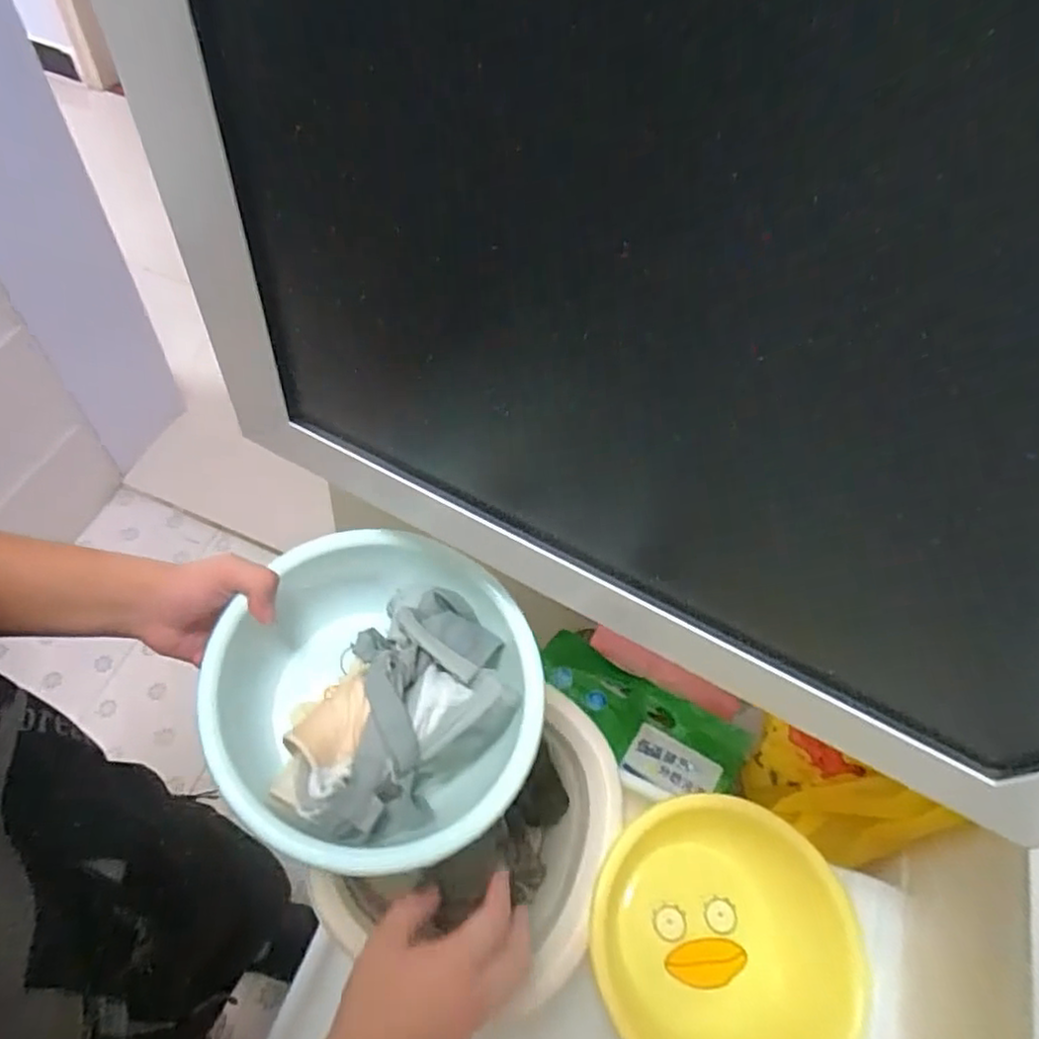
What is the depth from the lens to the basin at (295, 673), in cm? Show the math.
Opposite edges: (195, 704), (545, 704)
Real size parallel to the image plane ≈ 25.3 cm
Size in the image = 545 - 195 = 350 px
Focal length ≈ 660 px
Depth = focal length * real size / size in the image = 660 * 25.3 / 350 = 47.7 cm
